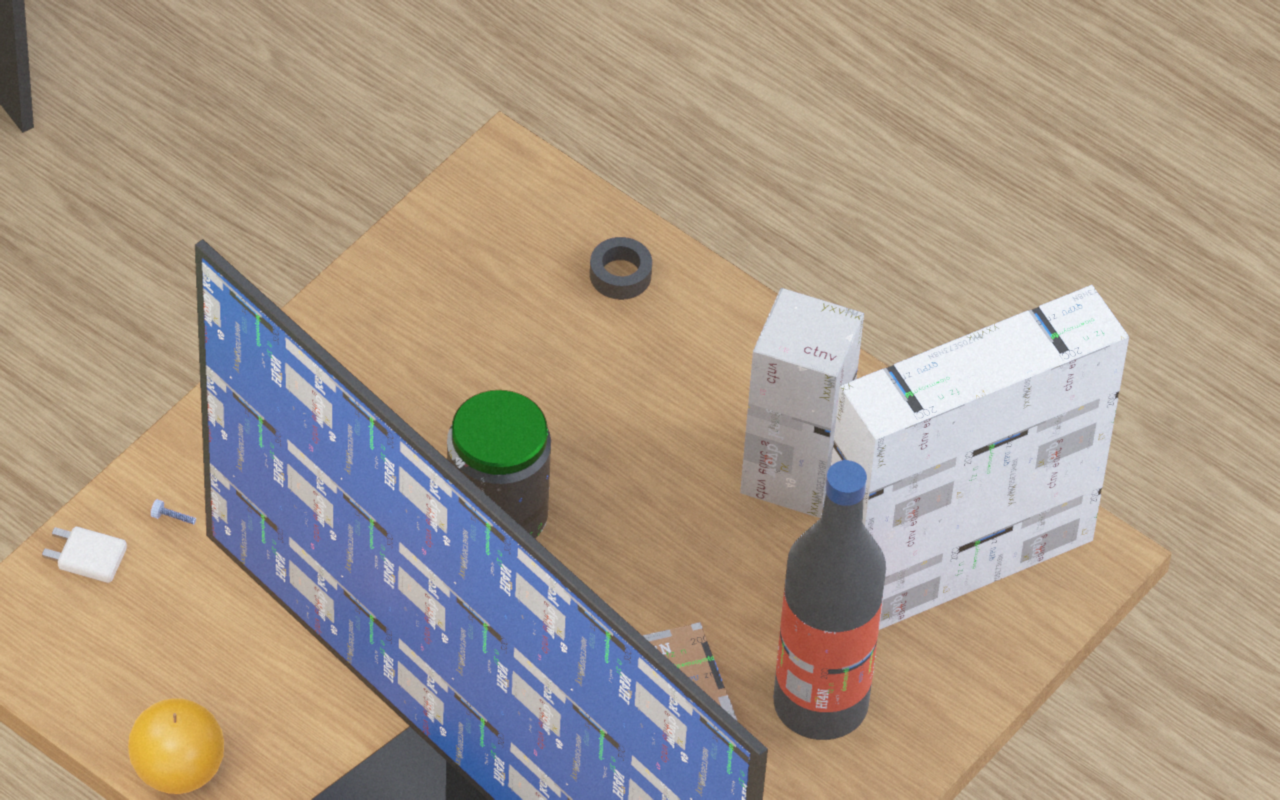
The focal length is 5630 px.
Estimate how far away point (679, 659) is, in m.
4.43
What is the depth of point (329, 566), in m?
4.23
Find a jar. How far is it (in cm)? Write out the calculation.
Position in the image: (505, 453)
Edges: (461, 404), (548, 482)
Size in pixels = √((548 − 461)² + (482 − 404)²) = 117 px
True size ≈ 9.3 cm
Distance = focal length × true size ÷ size in pixels = 5630 × 9.3 ÷ 117 = 447.5 cm
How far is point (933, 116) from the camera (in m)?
5.98
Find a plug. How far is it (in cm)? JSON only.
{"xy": [88, 553], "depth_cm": 448.9}
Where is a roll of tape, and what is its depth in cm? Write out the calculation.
Position in the image: (620, 283)
Edges: (590, 266), (651, 270)
Size in pixels = √((651 − 590)² + (270 − 266)²) = 61 px
True size ≈ 5.1 cm
Distance = focal length × true size ÷ size in pixels = 5630 × 5.1 ÷ 61 = 470.7 cm
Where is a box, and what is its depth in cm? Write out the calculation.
Position in the image: (797, 399)
Edges: (749, 390), (836, 412)
Size in pixels = √((836 − 749)² + (412 − 390)²) = 90 px
True size ≈ 7.2 cm
Distance = focal length × true size ÷ size in pixels = 5630 × 7.2 ÷ 90 = 450.4 cm
